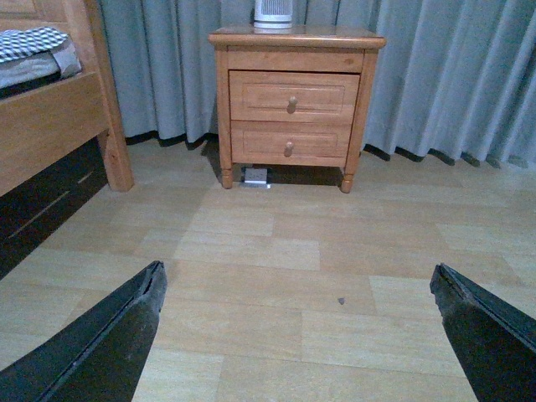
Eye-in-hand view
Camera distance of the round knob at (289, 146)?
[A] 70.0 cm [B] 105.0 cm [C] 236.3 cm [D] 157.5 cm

B

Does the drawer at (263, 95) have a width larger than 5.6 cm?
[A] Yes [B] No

A

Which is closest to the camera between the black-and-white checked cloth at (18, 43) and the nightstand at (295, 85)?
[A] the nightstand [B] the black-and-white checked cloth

B

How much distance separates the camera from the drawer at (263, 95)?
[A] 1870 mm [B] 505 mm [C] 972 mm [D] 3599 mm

C

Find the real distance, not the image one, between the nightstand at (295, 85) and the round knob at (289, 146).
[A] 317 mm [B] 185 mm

B

